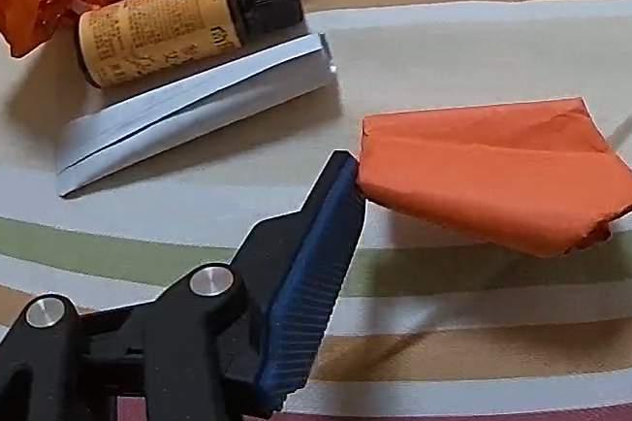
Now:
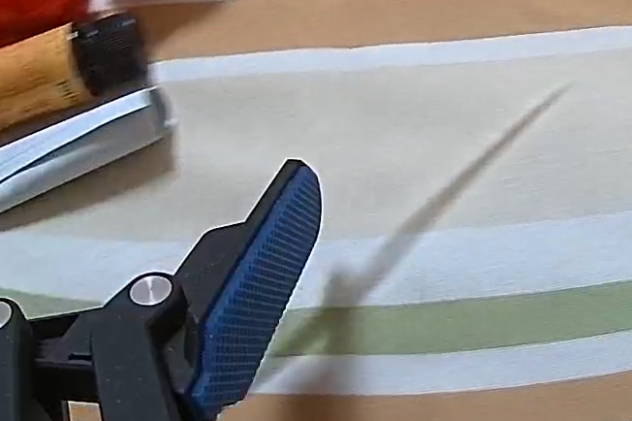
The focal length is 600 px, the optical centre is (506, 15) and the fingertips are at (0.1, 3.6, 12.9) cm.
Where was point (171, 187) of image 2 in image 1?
[337, 132]
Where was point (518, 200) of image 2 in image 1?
out of view
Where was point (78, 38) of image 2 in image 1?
out of view
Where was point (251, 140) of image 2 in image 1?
[418, 86]
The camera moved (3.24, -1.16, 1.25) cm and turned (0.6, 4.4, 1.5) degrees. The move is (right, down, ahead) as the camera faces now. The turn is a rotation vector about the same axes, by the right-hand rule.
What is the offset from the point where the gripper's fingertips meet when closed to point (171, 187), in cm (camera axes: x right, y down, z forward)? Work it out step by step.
Same point in image 1: (337, 132)
Lens distortion: too large to triangulate
Estimated depth ≈ 13.2 cm
Right of the camera ≈ -8.6 cm
Down from the camera ≈ 4.4 cm
From the fingertips = (right, down, depth) - fingertips = (-8.6, 4.4, 13.2) - (0.1, 3.6, 12.9) = (-8.7, 0.8, 0.3) cm
Between the fingers? no
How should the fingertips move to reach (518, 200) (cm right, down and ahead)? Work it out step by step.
Same point in image 1: out of view, so can't triangulate
Estimated depth ≈ 13.8 cm
Right of the camera = (x - centre x) × depth / focal length = (518 - 506) × 13.8 / 600 = 0.3 cm
Down from the camera = (y - centre y) × depth / focal length = (200 - 15) × 13.8 / 600 = 4.3 cm
From the fingertips = (right, down, depth) - fingertips = (0.3, 4.3, 13.8) - (0.1, 3.6, 12.9) = (0.2, 0.7, 0.9) cm
Between the fingers? maybe
